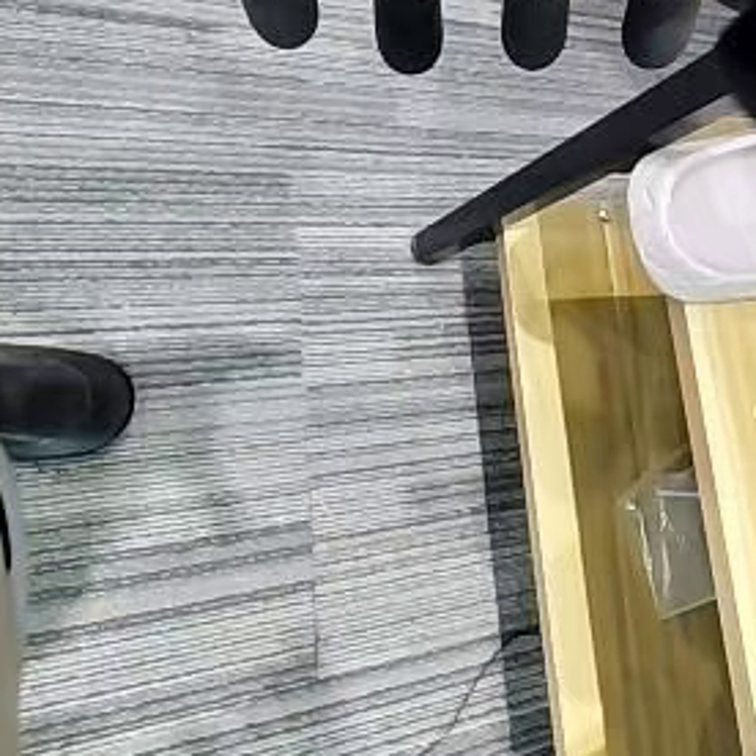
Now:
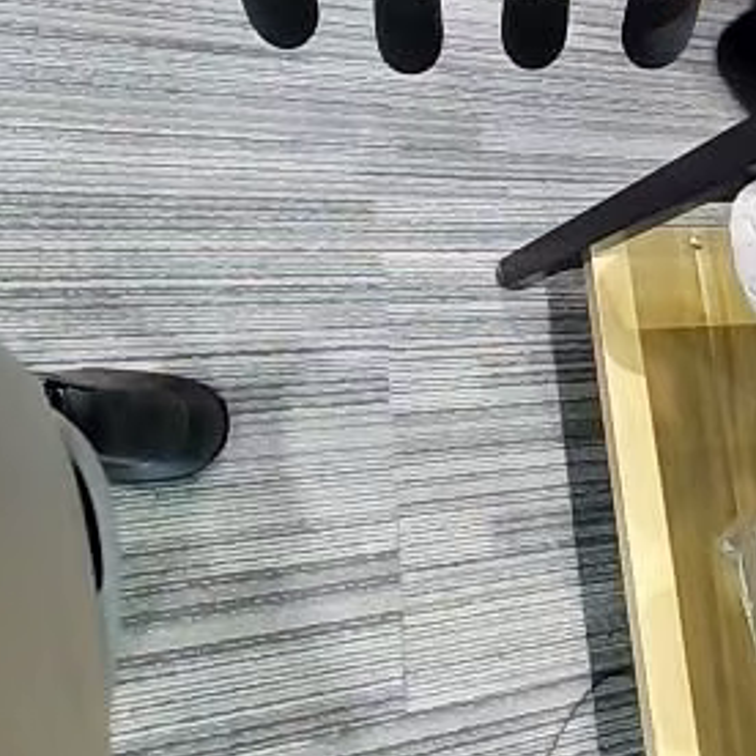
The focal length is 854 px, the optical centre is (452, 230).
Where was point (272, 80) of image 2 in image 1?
[180, 50]
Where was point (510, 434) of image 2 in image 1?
[424, 404]
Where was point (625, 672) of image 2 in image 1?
[533, 631]
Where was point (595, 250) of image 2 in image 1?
[507, 223]
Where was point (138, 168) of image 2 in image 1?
[38, 138]
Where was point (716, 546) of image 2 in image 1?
[619, 506]
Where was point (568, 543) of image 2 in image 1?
[479, 509]
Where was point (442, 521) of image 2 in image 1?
[355, 491]
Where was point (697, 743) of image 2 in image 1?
[598, 695]
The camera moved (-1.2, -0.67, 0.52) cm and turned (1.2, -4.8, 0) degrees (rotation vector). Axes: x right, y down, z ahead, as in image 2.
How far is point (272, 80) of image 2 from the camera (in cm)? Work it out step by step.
In image 1: (180, 50)
Lens distortion: small
Corrected for the turn = (180, 50) rotated by (-1.2, 4.8, 0) degrees = (258, 72)
Parallax in x = 258 − 272 = -14 px
Pixels from centre = 258 − 452 = -194 px
Depth = (focal length × move right − pixels from centre × move ahead) / parallax = (854 × (-1.2) − (-194) × 0.52) / (-14) = (-1024.8 − (-100.88)) / (-14) = -923.92 / (-14) = 66.0 cm
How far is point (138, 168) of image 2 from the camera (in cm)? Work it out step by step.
In image 1: (38, 138)
Lens distortion: small
Corrected for the turn = (38, 138) rotated by (-1.2, 4.8, 0) degrees = (124, 159)
Parallax in x = 124 − 138 = -14 px
Pixels from centre = 124 − 452 = -328 px
Depth = (focal length × move right − pixels from centre × move ahead) / parallax = (854 × (-1.2) − (-328) × 0.52) / (-14) = (-1024.8 − (-170.56)) / (-14) = -854.24 / (-14) = 61.0 cm
